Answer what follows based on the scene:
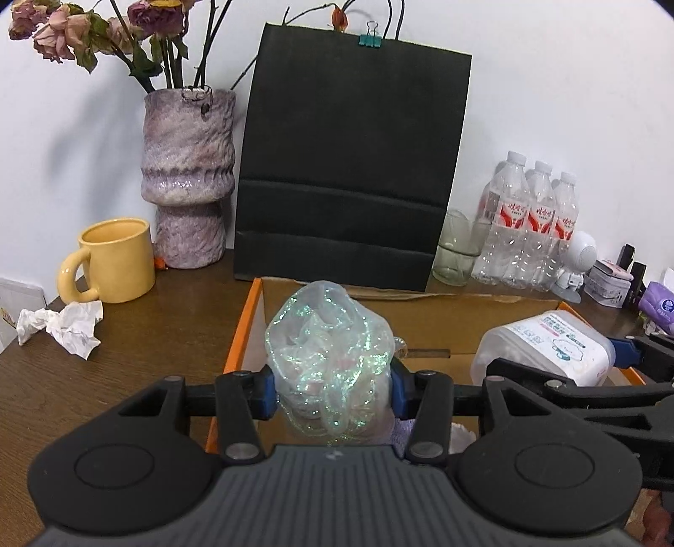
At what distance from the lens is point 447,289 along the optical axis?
0.46 m

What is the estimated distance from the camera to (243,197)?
35.1 cm

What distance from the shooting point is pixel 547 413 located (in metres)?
0.07

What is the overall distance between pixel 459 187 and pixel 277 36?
355mm

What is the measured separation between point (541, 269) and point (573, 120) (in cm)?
29.8

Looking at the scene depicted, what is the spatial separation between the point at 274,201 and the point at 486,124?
35.8cm

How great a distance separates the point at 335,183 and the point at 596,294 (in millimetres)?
599

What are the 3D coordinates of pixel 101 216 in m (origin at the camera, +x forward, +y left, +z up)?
(0.460, 0.438, 0.123)

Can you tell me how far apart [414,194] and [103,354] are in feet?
1.24

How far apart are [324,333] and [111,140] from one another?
0.54m

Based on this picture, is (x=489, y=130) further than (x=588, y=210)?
No

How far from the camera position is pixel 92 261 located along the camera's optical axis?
0.27 metres

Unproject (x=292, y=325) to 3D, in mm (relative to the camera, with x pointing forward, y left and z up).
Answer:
(130, 18, -18)

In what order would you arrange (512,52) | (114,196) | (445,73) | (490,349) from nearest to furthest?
(490,349), (445,73), (512,52), (114,196)

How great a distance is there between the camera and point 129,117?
39.0 cm

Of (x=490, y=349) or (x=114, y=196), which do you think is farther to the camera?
(x=114, y=196)

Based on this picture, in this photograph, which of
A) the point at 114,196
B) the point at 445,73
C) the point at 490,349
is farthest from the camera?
the point at 114,196

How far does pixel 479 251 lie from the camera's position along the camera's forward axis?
0.46 meters

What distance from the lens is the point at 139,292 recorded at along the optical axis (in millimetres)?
318

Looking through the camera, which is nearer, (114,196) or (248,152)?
(248,152)

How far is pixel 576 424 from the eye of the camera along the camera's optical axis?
2.16 inches

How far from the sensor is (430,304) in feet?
0.90

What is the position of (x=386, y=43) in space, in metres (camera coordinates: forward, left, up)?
(0.287, -0.060, 0.280)
